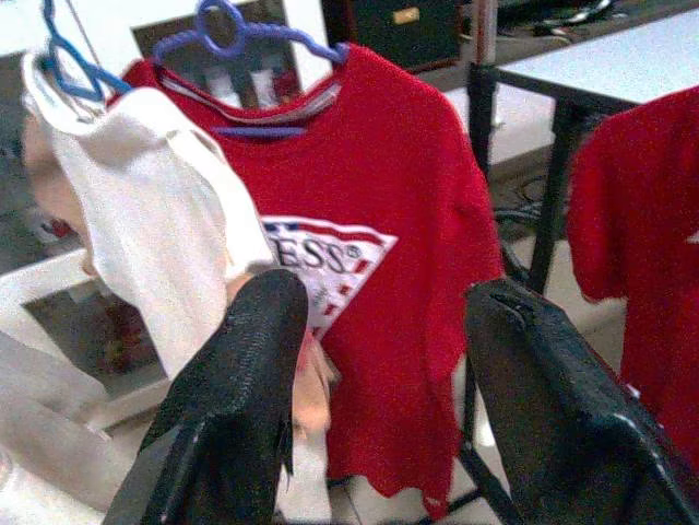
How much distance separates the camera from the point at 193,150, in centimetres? 24.9 cm
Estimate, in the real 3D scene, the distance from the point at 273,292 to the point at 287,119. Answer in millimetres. 280 mm
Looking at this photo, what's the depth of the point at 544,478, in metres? 0.068 m
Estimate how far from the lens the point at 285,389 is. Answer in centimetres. 7.7 cm
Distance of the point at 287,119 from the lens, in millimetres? 339 mm
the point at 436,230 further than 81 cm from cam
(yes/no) no
